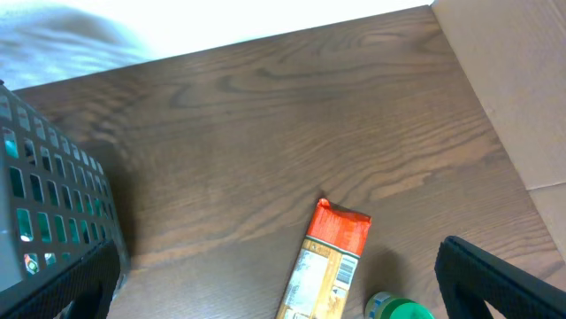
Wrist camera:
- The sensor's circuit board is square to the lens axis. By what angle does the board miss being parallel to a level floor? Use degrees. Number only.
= 16
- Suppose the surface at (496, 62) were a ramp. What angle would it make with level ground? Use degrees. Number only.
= 89
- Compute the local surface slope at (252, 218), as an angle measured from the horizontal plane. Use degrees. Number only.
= 0
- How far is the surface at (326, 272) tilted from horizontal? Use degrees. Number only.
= 4
